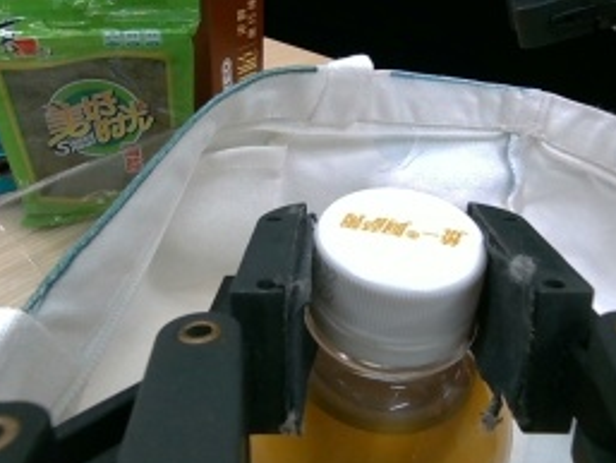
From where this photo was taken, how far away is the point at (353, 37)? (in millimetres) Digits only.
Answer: 1290
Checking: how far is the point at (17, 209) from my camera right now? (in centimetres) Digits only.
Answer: 35.9
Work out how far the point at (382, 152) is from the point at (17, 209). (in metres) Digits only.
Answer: 0.254
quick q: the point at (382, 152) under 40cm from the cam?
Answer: Yes
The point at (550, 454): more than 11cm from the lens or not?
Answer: Yes
